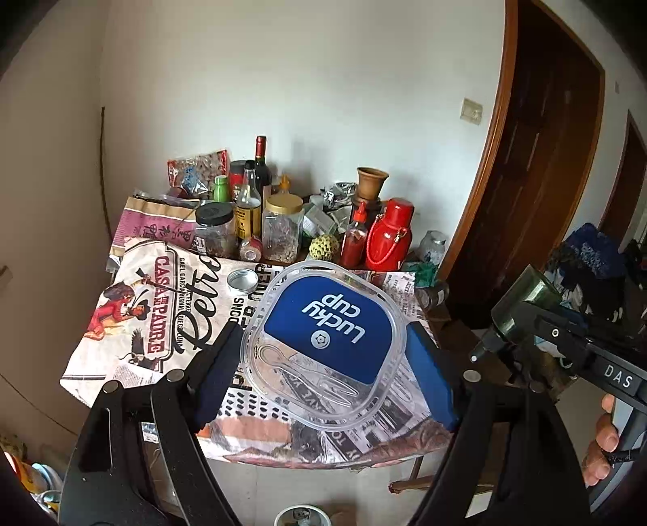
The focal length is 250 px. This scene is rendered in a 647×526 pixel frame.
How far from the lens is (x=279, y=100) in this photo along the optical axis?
630 mm

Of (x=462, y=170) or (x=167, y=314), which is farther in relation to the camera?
(x=462, y=170)

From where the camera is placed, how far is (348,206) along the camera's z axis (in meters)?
0.787

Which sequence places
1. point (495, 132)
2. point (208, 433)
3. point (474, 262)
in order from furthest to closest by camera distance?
point (474, 262), point (495, 132), point (208, 433)

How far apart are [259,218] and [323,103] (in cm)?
40.3

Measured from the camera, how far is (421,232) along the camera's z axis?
3.083ft

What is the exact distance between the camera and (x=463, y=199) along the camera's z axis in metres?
0.855

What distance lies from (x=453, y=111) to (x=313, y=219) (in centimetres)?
61.6

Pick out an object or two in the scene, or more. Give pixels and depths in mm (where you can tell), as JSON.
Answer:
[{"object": "clear plastic lid", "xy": [324, 348]}, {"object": "round silver tin lid", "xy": [242, 280], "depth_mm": 529}, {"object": "table", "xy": [134, 364], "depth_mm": 322}]

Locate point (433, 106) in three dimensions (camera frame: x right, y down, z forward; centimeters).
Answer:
(36.5, -50.6, 64.5)

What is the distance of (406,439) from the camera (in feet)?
0.964

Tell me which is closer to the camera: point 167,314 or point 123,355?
point 123,355

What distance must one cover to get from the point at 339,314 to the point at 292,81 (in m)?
0.746

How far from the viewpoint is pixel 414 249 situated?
38.40 inches

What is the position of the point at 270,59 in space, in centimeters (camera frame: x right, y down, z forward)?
(-15.5, -59.7, 54.7)

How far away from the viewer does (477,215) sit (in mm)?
1598

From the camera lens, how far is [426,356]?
84 millimetres

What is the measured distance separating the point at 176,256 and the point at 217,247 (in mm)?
103
